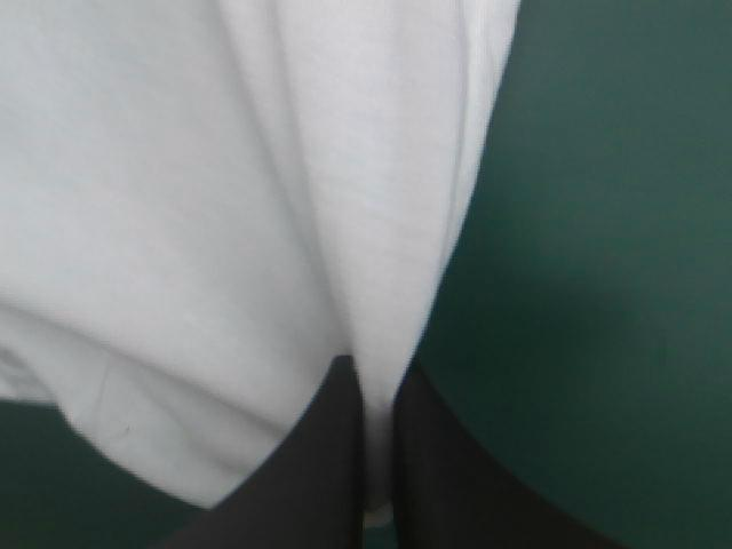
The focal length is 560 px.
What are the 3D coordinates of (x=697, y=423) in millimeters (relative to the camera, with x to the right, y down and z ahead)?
(93, 49, 160)

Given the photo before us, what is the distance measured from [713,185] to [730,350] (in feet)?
0.149

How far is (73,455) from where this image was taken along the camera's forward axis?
192 mm

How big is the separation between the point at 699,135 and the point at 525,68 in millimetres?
49

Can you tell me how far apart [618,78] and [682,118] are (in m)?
0.020

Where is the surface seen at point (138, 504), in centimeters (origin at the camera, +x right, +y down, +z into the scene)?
(-7.5, 8.6, 19.0)

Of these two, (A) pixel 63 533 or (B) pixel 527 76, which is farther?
(A) pixel 63 533

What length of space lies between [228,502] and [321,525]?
14 mm

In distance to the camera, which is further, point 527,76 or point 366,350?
point 527,76

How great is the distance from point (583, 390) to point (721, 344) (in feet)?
0.125

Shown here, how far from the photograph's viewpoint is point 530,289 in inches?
6.44

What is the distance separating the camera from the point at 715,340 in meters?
0.156

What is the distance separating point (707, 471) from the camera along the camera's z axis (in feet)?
0.527

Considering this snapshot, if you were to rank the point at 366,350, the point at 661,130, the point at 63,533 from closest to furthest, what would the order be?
the point at 366,350, the point at 661,130, the point at 63,533

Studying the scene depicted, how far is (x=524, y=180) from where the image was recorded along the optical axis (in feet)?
0.526

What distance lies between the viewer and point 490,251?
164 mm

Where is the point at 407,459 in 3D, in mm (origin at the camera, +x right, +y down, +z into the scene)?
(6, 30, 81)

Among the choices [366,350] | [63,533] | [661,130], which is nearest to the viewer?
[366,350]

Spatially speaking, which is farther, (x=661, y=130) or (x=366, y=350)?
(x=661, y=130)

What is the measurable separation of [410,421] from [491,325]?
8.2cm

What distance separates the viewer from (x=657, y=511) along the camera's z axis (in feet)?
0.539

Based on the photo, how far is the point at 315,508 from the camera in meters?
0.067

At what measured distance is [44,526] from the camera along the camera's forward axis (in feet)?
0.643
